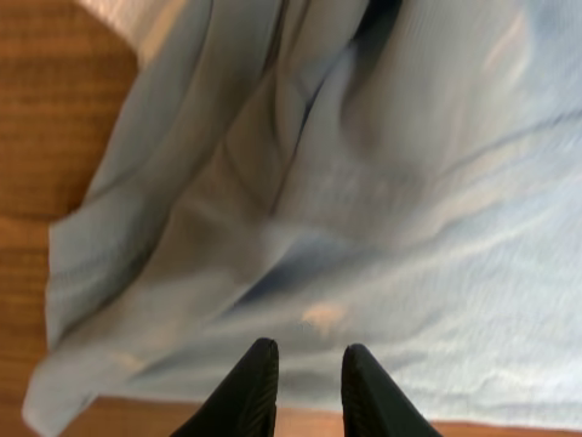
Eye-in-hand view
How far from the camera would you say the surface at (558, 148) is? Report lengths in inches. 4.4 in
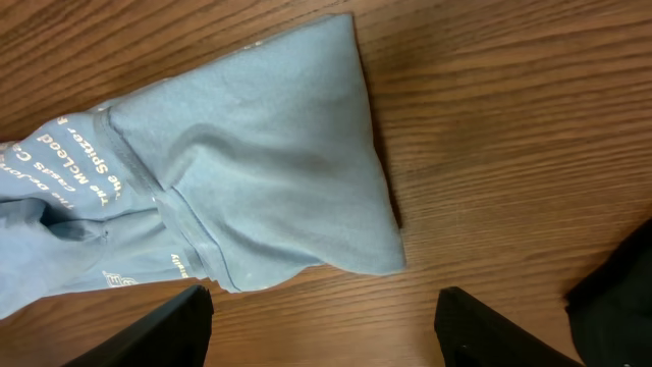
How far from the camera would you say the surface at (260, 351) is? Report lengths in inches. 14.3 in
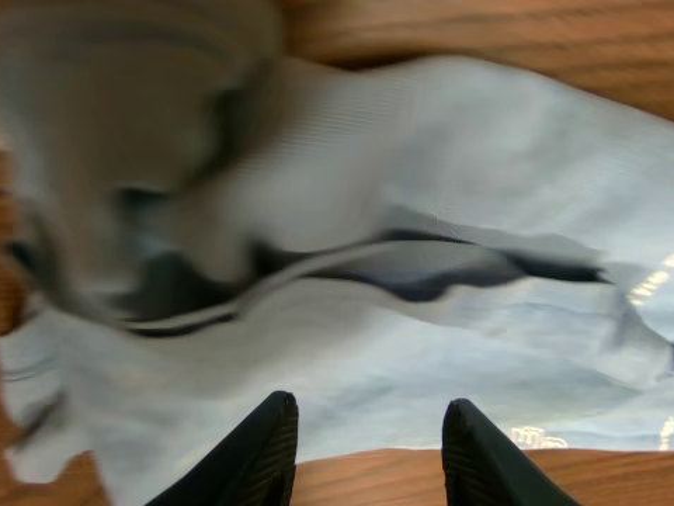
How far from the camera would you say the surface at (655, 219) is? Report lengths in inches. 5.6 in
